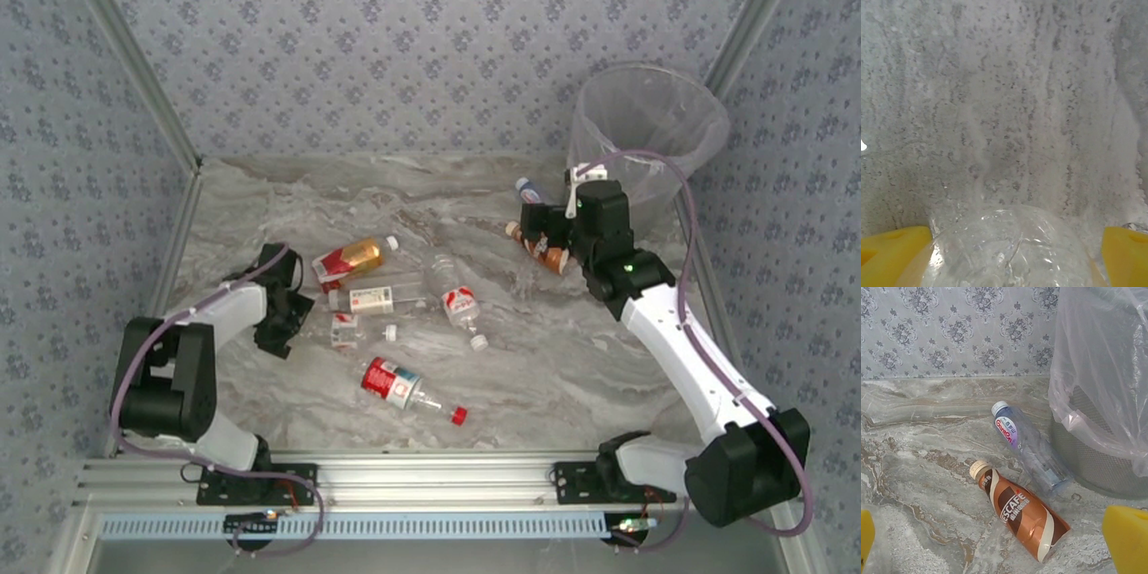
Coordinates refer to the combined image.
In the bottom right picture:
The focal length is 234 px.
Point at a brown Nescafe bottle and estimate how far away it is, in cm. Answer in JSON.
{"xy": [1023, 514], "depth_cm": 28.8}
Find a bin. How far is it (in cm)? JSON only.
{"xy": [1104, 460], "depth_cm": 28.1}
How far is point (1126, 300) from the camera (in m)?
0.148
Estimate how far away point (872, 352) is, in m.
0.514
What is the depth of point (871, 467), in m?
0.411
